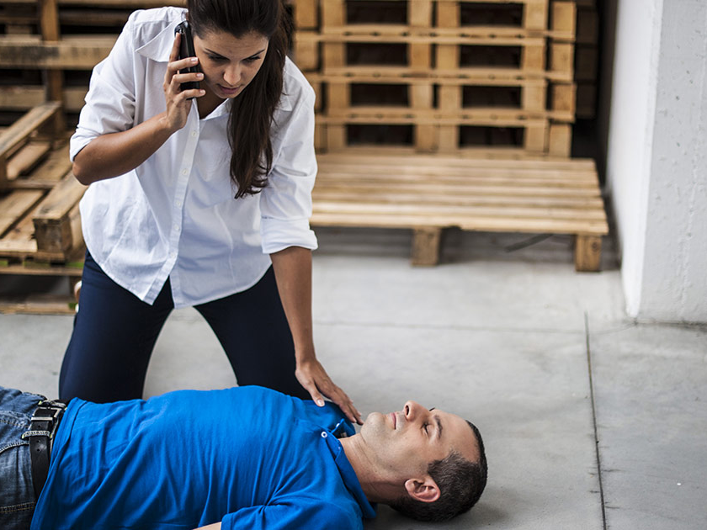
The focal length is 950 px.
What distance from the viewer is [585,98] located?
7302 millimetres

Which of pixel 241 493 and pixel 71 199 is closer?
pixel 241 493

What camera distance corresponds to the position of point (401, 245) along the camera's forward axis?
578cm

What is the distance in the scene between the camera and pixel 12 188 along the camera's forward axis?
18.5 ft

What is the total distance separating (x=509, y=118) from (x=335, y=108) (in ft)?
3.73

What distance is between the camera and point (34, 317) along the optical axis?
4782 mm

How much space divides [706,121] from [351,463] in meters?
2.46

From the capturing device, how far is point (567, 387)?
4.11m

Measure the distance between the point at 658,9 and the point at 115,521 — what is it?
10.4 feet

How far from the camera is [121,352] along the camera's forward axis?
348 cm

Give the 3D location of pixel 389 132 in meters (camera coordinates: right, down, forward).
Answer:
(0.26, -0.96, 6.88)

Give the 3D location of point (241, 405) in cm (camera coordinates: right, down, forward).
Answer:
(-35, 44, 299)

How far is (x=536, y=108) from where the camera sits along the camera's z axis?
242 inches

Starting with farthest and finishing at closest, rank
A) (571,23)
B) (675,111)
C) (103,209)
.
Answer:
(571,23), (675,111), (103,209)

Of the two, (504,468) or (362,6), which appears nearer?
(504,468)

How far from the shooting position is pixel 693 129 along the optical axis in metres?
4.34

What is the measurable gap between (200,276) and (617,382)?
1899 mm

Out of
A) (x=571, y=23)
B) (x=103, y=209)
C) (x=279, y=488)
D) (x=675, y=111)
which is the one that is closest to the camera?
(x=279, y=488)

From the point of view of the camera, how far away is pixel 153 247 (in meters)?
3.39

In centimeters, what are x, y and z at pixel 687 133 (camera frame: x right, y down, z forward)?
(154, -61, 435)

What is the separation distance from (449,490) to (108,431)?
1062mm

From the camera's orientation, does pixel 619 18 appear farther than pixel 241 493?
Yes

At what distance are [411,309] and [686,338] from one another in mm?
1352
